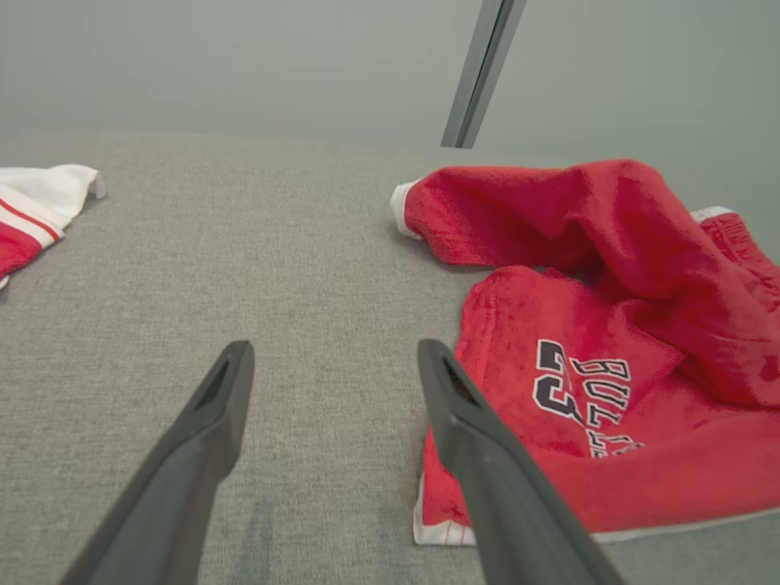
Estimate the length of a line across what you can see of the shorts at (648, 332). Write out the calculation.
Physical size: about 16.0 cm
Endpoints: (616, 160), (685, 525)
Size in the image = sqrt((685 - 616)^2 + (525 - 160)^2) = 371 px
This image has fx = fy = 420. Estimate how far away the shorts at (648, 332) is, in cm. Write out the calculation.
Depth = focal length * physical size / size in the image = 420 * 16.0 / 371 = 18.1 cm
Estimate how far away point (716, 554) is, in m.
0.165
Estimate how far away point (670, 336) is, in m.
0.204
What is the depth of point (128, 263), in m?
0.237
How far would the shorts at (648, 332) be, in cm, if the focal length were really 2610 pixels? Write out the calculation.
Depth = focal length * physical size / size in the image = 2610 * 16.0 / 371 = 112.6 cm
